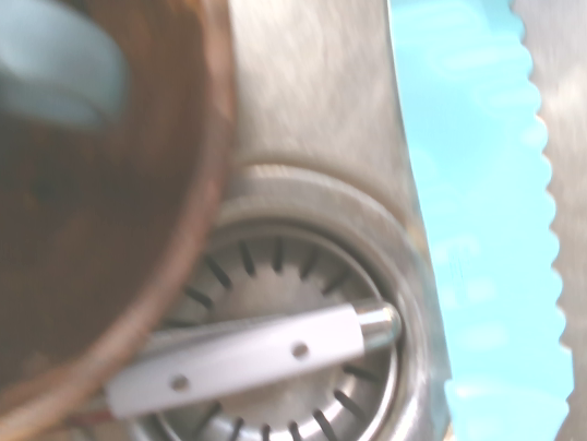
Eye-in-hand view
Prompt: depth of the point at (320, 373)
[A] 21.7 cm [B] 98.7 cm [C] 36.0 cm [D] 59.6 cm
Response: A

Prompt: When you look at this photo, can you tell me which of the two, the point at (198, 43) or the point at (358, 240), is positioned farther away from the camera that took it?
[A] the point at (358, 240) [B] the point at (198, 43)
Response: A

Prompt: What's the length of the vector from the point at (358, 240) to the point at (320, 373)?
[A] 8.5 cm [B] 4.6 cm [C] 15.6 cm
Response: B

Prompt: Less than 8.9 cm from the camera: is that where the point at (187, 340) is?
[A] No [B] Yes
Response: A

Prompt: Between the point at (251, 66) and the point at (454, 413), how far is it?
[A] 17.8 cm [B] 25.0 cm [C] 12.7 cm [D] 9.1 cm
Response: C

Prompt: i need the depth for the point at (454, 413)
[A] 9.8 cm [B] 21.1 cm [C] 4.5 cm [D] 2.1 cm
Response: B

